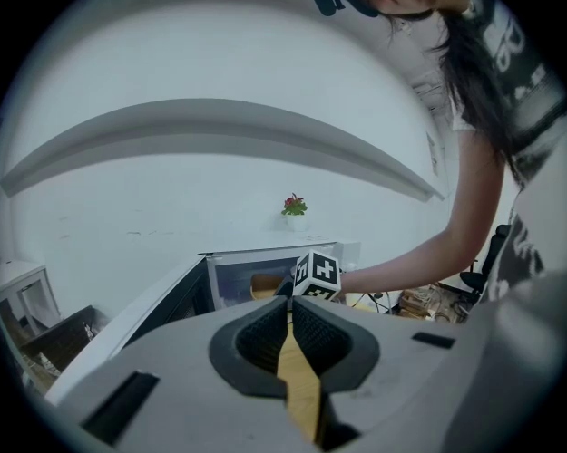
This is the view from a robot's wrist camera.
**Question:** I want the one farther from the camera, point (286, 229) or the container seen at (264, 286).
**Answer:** Point (286, 229).

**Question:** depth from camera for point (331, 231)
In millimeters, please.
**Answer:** Close to 785 mm.

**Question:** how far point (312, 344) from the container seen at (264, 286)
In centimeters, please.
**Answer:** About 44.2 cm.

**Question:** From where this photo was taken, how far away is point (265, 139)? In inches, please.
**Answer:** 23.8 in or so.

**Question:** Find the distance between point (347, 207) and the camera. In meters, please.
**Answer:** I'd estimate 0.812 m.

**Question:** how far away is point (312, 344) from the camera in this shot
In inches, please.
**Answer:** Approximately 2.8 in.

